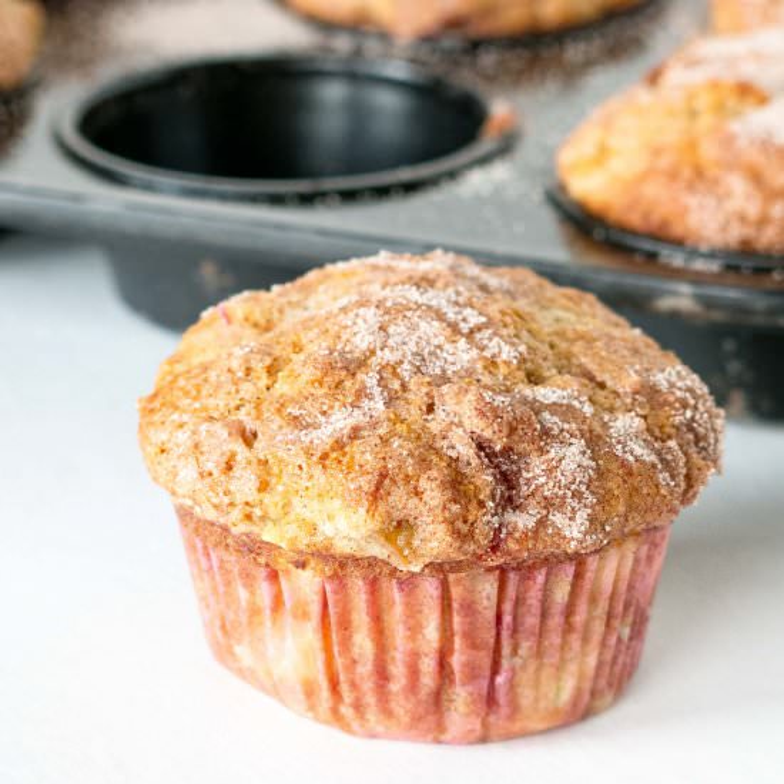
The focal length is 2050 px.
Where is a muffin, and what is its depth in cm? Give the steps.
Location: (426, 491)
Endpoints: (144, 448), (666, 529)
Apparent size = √((666 - 144)² + (529 - 448)²) = 528 px
Physical size ≈ 6.4 cm
Distance = focal length · physical size / apparent size = 2050 · 6.4 / 528 = 24.8 cm
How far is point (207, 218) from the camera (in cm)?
34.1
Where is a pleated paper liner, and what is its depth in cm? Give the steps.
Location: (432, 636)
Endpoints: (205, 627), (642, 645)
Apparent size = √((642 - 205)² + (645 - 627)²) = 437 px
Physical size ≈ 5.4 cm
Distance = focal length · physical size / apparent size = 2050 · 5.4 / 437 = 25.3 cm
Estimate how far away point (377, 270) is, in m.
0.273
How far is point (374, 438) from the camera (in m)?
0.240
